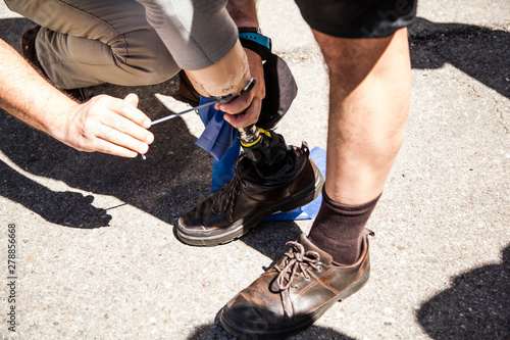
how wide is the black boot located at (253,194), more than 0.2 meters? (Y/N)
N.
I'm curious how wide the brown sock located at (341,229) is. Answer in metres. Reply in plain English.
A grasp on the brown sock located at (341,229) requires a jaw opening of about 0.089 meters.
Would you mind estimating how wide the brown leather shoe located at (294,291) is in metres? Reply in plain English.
The brown leather shoe located at (294,291) is approximately 0.112 meters in width.
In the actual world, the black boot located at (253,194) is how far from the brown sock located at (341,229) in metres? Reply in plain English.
A straight line from the black boot located at (253,194) to the brown sock located at (341,229) would be 0.193 meters long.
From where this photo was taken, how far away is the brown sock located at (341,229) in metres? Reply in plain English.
The camera is separated from the brown sock located at (341,229) by 0.886 meters.
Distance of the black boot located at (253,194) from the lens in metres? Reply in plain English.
The estimated depth of the black boot located at (253,194) from the camera is 1.014 meters.
